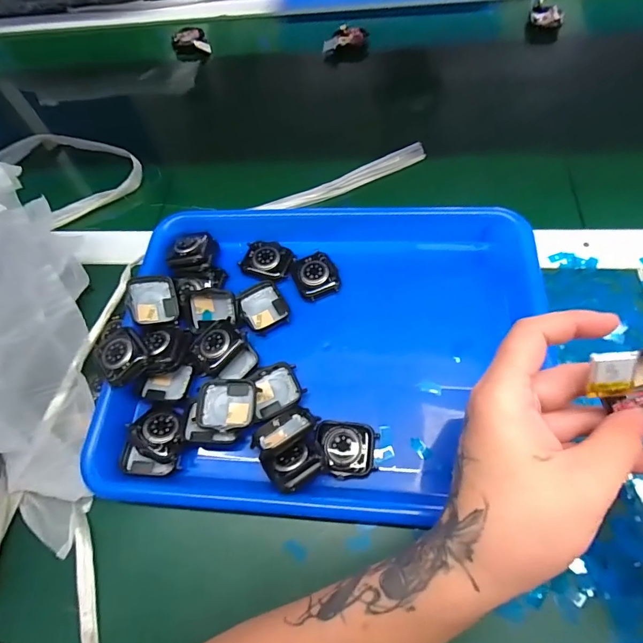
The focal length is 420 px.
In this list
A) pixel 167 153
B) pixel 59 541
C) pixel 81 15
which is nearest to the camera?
pixel 59 541

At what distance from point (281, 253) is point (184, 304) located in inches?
3.77

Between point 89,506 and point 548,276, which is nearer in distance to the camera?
point 89,506

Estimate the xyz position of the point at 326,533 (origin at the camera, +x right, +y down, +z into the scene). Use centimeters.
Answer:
(0.3, 14.3, 28.2)

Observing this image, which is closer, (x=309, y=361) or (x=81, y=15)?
(x=309, y=361)

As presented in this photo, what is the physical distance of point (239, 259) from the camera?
0.387 m

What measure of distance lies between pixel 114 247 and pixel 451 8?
0.559 meters

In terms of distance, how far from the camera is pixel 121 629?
279mm

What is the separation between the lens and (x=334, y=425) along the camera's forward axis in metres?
0.307

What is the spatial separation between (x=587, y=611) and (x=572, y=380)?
154mm

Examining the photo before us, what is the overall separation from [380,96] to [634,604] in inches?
40.79

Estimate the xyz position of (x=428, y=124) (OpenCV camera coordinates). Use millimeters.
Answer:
(249, -459, 974)

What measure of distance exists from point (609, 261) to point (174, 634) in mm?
439

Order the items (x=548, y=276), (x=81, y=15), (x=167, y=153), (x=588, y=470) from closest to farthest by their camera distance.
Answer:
(x=588, y=470) < (x=548, y=276) < (x=81, y=15) < (x=167, y=153)

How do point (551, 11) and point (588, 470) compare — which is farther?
point (551, 11)

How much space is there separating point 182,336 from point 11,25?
25.55 inches

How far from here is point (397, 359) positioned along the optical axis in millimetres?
337

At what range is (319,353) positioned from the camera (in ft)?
1.103

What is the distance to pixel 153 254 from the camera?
37.0 centimetres

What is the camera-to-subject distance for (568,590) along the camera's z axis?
257 mm

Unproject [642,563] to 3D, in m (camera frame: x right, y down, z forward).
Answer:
(0.199, 0.150, 0.259)

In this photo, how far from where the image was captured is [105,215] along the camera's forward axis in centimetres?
43.8

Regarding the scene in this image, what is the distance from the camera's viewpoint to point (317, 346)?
13.36 inches
